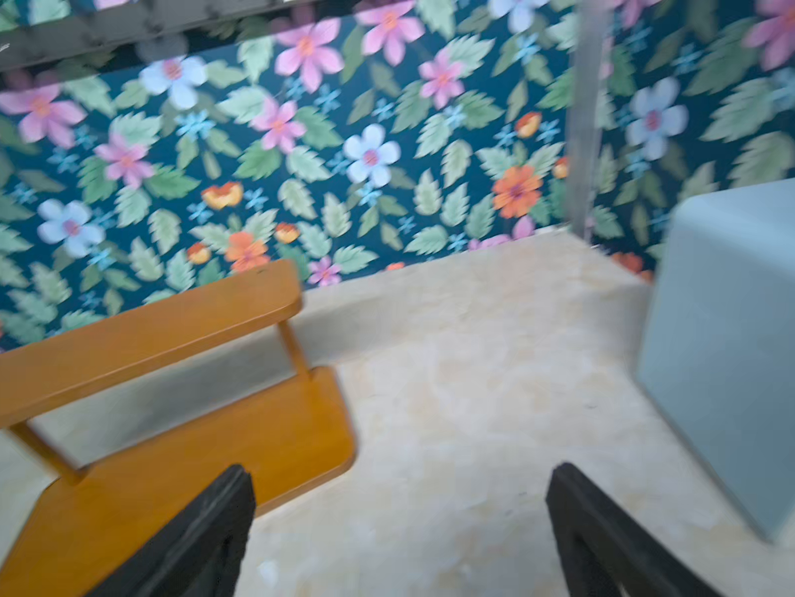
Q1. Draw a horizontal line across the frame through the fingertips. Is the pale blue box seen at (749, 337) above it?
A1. yes

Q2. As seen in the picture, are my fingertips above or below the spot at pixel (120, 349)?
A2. below

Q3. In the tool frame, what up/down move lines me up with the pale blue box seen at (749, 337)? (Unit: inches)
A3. 1.0 down

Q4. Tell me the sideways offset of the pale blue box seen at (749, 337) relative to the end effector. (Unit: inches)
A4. 8.4 right

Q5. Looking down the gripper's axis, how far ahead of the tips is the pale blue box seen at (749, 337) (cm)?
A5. 10.7

